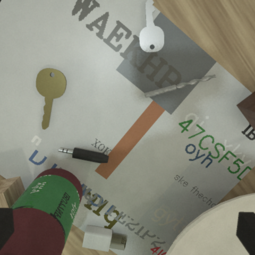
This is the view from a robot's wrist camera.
Along the camera's viewing axis, the bottle near (44, 214) is 168 mm out.
The camera is separated from the key near (50, 90) by 215 mm.
The range from the camera to the plug near (86, 155) is 222 mm.
Ranking the surface at (144, 20) and the surface at (140, 184) by depth, the farther comes out as the surface at (140, 184).
The surface at (254, 41) lies at roughly 207 mm from the camera.
From where the picture was taken, the surface at (51, 134) is about 228 mm away.
